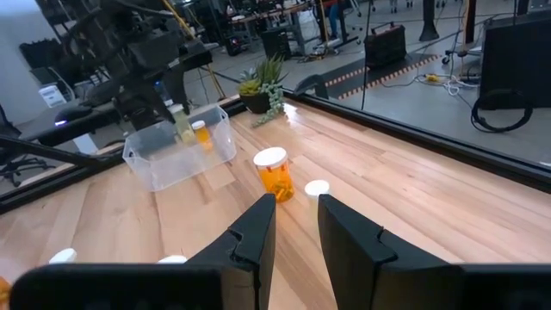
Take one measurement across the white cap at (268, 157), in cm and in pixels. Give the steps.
Physical span ≈ 4.7 cm
Opposite edges: (254, 157), (287, 157)
Span in pixels = 287 − 254 = 33 px
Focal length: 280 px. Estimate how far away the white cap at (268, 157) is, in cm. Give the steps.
Distance = focal length × physical span ÷ span in pixels = 280 × 4.7 ÷ 33 = 39.9 cm
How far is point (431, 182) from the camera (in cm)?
35.5
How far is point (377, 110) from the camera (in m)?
2.54
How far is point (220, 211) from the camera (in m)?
0.42
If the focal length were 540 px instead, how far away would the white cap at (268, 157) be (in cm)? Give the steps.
Distance = focal length × physical span ÷ span in pixels = 540 × 4.7 ÷ 33 = 76.9 cm
